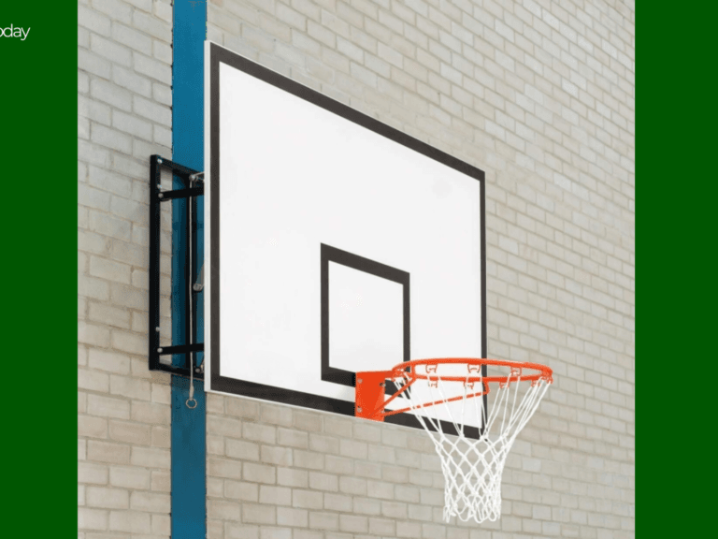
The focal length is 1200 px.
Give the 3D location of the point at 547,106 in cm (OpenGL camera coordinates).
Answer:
(111, 96, -704)

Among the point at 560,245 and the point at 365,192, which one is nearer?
the point at 365,192

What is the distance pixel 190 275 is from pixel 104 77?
80cm

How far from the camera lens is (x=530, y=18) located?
705 cm

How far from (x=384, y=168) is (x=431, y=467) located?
1750 mm

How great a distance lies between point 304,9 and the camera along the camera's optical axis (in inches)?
213

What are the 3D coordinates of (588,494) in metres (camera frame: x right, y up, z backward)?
(1.32, -1.30, -6.90)

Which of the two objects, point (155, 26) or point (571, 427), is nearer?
point (155, 26)

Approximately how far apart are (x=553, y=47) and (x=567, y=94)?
0.29m

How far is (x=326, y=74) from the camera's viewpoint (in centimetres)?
548

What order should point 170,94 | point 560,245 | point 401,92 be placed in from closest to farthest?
point 170,94 → point 401,92 → point 560,245

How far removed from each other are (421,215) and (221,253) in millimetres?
1113

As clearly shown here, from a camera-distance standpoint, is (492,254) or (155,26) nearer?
(155,26)

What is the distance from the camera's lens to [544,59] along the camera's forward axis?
7092 millimetres

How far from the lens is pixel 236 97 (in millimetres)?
4159

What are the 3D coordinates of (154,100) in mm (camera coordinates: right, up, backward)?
(-789, 651, -4615)

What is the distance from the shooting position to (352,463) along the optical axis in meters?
5.30

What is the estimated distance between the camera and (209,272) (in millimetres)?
3948

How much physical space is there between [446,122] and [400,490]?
191 cm

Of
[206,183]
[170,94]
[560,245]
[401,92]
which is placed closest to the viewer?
[206,183]

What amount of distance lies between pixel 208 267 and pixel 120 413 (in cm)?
70

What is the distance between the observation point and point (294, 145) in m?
4.35

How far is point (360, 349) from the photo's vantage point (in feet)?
14.7
